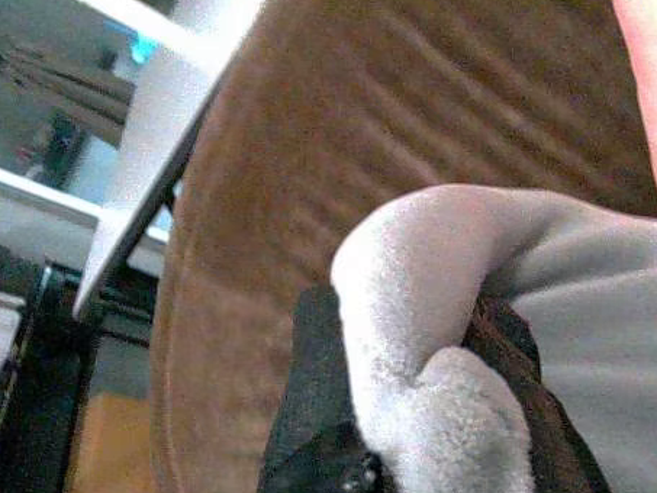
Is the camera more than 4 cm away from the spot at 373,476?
yes

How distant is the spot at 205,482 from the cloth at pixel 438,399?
53.1 cm

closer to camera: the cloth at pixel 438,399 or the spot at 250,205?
the cloth at pixel 438,399

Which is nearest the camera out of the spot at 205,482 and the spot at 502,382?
the spot at 502,382

